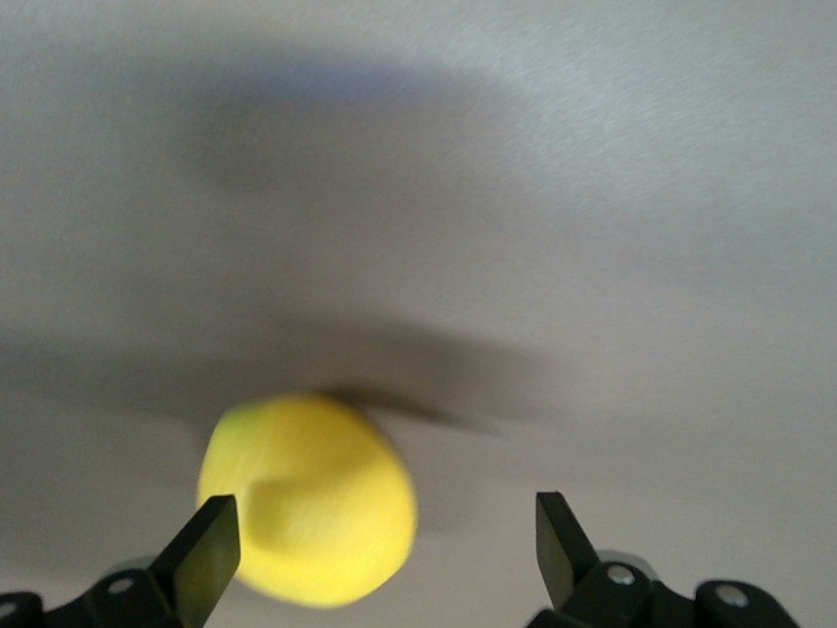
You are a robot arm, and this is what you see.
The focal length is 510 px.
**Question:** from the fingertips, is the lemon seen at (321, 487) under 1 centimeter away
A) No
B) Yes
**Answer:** A

